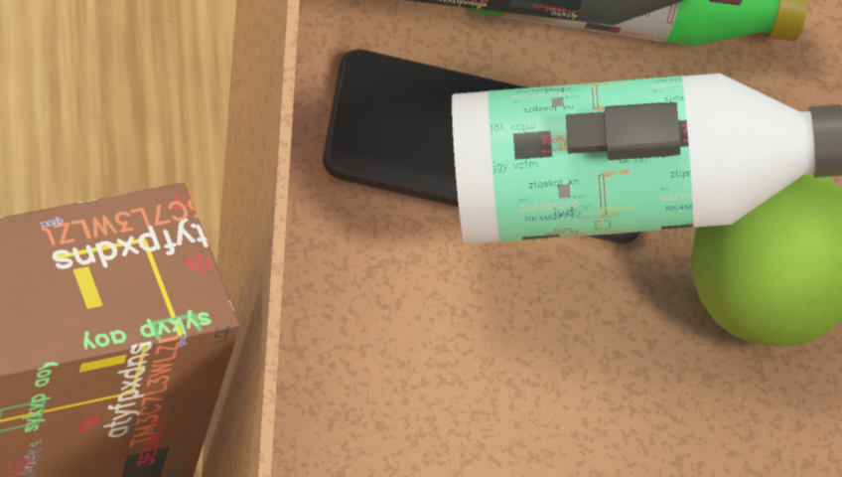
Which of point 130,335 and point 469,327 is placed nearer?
point 130,335

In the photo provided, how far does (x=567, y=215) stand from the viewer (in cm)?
138.9

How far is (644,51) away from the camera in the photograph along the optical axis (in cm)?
155.0

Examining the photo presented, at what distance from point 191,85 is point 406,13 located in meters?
0.111

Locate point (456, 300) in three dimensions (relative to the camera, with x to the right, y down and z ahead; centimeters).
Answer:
(1.5, 2.7, 145.1)

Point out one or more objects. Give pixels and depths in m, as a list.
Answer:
- bottle (630, 195): 1.383 m

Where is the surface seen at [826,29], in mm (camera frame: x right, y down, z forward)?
(191, -98, 1580)

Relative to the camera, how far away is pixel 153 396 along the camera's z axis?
1.248m

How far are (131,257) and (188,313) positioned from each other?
30mm

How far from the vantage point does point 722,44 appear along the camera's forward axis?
1.562 metres

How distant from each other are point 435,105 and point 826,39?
0.204 metres

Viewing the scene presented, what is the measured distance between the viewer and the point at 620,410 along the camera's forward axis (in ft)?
4.715

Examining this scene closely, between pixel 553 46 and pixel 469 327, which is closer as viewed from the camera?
pixel 469 327

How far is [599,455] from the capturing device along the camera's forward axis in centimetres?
142.2

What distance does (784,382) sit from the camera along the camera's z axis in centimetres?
146.3

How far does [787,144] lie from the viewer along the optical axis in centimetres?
138.9

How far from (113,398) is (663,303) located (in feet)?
1.058
